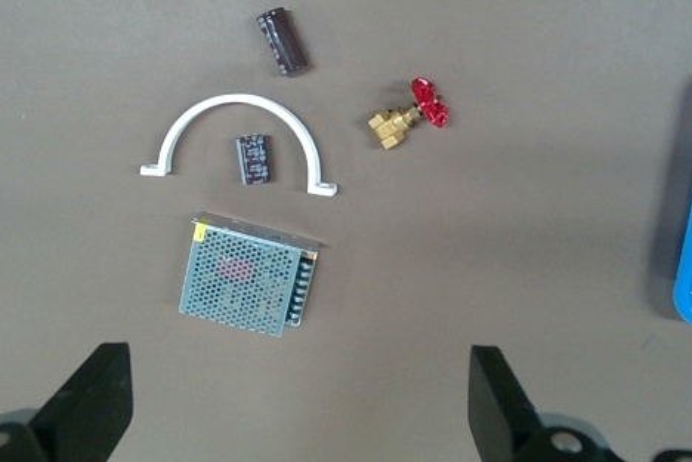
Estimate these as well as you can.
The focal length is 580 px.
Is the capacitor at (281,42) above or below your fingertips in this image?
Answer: above
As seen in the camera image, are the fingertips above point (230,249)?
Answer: no
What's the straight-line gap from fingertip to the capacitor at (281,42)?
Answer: 429mm
